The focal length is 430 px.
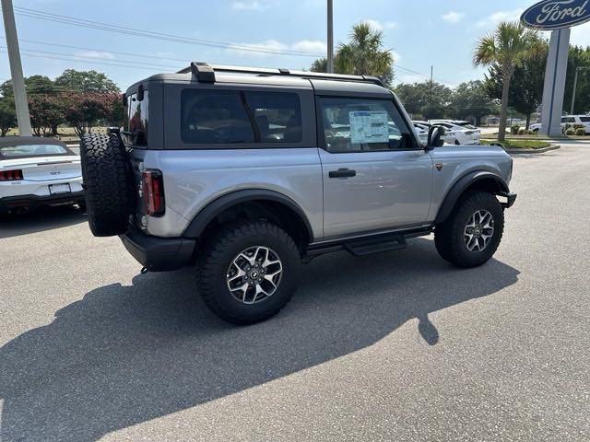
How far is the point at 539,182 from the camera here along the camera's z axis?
10.5 metres

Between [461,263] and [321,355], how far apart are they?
2279 mm

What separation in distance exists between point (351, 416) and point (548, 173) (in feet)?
39.9

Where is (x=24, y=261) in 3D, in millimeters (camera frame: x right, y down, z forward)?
(-3196, 474, 5066)

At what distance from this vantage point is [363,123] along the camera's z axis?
3918mm

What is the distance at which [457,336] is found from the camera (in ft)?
10.5

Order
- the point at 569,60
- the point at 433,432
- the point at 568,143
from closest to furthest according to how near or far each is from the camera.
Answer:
the point at 433,432, the point at 568,143, the point at 569,60

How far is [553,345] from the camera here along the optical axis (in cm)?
304

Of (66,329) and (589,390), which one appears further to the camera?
(66,329)

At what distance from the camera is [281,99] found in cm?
350

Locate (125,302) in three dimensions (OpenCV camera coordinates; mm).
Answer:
(-1542, 744, 3910)

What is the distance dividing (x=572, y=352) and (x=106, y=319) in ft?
11.6

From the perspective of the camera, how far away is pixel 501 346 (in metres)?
3.04

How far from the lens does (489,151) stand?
4.71 metres

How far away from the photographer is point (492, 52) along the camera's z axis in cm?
2012

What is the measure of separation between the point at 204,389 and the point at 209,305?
0.78 metres

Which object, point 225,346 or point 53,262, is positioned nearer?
point 225,346

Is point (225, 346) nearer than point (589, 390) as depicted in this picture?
No

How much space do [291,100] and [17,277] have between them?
3451mm

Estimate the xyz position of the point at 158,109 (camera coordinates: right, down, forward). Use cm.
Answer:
(-97, -80, 305)

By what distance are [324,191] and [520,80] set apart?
45.9m

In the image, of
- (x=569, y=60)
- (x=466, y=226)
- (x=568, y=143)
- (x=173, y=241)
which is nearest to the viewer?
(x=173, y=241)

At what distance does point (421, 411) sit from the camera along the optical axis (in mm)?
2395
